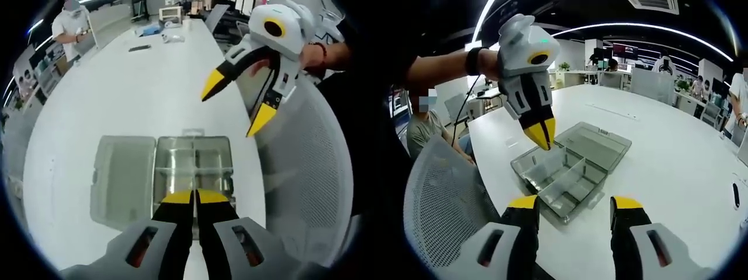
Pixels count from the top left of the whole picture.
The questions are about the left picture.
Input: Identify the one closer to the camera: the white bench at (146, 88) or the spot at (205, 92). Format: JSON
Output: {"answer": "spot at (205, 92)"}
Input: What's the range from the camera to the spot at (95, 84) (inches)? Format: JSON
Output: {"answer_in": 13.8}
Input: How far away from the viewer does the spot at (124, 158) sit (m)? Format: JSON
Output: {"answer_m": 0.192}
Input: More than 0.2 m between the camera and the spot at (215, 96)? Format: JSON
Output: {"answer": true}
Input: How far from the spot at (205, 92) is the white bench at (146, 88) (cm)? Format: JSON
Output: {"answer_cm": 22.5}
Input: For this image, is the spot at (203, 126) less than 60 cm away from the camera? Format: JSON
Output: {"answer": true}
